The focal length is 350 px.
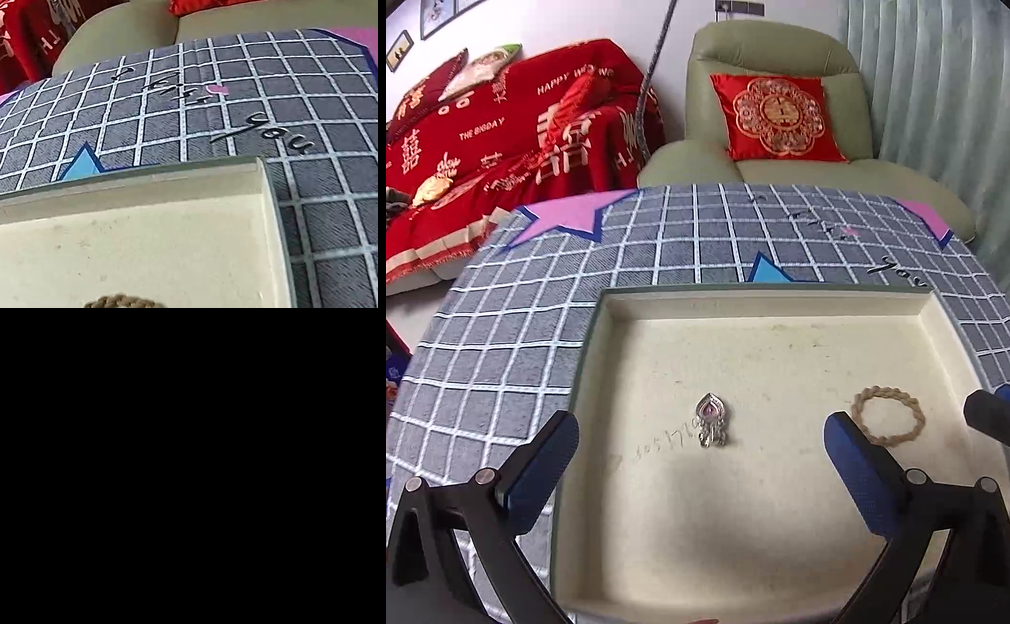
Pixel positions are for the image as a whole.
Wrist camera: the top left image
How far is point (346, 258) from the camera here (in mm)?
189

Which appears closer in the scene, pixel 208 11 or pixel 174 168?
pixel 174 168

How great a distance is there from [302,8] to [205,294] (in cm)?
78.1

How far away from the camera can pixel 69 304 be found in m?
0.192

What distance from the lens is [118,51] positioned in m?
0.641

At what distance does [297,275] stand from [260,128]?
13.7 cm

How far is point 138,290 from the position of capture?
0.632 ft

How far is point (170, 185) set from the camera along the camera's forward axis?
231 mm

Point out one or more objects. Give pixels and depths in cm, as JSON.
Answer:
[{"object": "cream felt tray", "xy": [198, 262], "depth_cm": 20.2}]

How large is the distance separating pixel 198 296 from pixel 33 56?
81.2 cm

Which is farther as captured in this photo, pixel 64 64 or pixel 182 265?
pixel 64 64

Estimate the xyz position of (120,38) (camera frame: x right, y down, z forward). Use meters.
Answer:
(-0.133, -0.244, 0.683)

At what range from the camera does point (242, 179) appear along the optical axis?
0.224 meters

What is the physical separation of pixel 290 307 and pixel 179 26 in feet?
2.640

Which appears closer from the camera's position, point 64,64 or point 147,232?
point 147,232

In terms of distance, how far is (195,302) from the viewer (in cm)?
18.2

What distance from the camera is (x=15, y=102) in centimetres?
44.5

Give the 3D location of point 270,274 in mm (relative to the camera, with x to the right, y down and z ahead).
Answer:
(48, 68, 188)
